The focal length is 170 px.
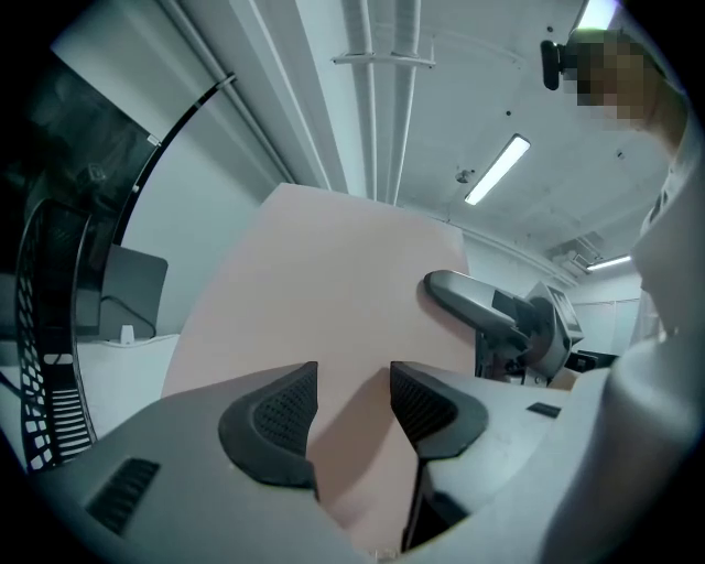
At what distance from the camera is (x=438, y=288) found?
0.125 m

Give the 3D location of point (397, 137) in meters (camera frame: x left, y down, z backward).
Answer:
(-0.250, -0.851, -0.782)

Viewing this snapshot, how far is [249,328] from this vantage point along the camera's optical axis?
0.121 metres

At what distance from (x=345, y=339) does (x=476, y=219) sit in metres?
3.631

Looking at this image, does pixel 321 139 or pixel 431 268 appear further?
pixel 321 139

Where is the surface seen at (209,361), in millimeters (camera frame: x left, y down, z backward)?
(127, 71, -109)

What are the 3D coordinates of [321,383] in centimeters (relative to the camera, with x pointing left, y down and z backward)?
(2.5, 7.7, -11.2)

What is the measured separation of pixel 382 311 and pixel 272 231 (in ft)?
0.418

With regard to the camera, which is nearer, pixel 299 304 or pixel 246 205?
pixel 299 304

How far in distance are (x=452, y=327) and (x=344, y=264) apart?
10.8cm

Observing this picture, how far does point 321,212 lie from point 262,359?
0.478ft

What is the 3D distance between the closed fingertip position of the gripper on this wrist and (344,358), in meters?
0.019

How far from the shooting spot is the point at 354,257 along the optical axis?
0.146m

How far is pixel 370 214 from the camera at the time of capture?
0.164m

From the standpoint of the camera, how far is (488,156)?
1510mm

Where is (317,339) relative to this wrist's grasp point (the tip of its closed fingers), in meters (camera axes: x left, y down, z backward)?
(0.036, -0.008, -0.012)

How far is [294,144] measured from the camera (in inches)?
30.33

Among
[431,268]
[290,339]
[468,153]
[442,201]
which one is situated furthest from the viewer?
[442,201]

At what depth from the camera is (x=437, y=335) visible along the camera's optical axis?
4.97 inches

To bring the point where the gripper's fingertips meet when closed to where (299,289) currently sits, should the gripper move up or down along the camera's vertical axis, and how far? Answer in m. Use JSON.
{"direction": "up", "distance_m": 0.047}

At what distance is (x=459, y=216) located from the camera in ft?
8.863

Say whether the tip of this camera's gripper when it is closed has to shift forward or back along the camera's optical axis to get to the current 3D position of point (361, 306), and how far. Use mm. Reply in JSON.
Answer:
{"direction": "forward", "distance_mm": 22}

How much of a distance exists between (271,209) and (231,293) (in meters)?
0.094

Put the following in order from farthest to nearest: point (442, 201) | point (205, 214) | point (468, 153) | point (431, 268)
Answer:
1. point (442, 201)
2. point (468, 153)
3. point (205, 214)
4. point (431, 268)

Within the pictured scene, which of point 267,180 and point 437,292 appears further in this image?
point 267,180

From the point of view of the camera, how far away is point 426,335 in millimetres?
126

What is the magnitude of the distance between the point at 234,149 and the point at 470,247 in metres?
3.629
